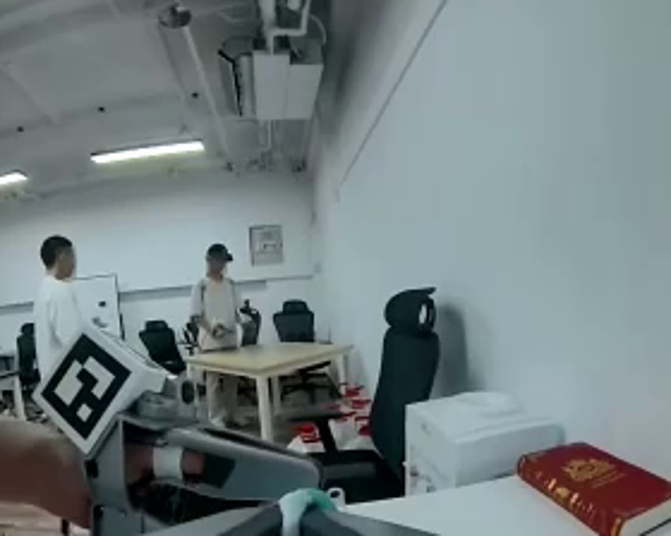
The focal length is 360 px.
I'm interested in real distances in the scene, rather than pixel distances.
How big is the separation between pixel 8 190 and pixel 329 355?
543.6cm

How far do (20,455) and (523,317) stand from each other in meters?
1.049

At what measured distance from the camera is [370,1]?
80.48 inches

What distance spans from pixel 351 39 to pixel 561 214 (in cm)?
239.1

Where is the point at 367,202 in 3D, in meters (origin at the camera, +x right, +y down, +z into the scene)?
(0.218, -0.444, 2.467)

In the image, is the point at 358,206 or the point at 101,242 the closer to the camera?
the point at 358,206

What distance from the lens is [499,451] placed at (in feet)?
2.315

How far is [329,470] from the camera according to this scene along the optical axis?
3.316ft

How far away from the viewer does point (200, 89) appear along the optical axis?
3.578m

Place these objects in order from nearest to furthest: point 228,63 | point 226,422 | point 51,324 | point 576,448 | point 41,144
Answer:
1. point 576,448
2. point 51,324
3. point 228,63
4. point 226,422
5. point 41,144

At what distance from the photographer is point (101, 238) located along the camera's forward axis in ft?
15.301

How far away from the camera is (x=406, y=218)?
1.803m

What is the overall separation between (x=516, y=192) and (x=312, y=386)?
3549mm

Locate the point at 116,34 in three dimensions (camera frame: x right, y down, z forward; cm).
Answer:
(-175.1, -203.5, 253.5)

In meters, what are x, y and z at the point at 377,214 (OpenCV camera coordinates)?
(0.260, -0.336, 2.276)

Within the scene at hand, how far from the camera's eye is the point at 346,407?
2.054 metres

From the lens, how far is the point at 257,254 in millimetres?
5004

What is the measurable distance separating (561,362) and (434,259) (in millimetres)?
781

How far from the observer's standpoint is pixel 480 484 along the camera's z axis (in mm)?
638

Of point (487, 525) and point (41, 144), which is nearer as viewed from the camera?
point (487, 525)

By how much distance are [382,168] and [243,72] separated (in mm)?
1518

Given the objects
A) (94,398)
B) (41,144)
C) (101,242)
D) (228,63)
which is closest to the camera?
(94,398)

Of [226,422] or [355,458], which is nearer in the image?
[355,458]
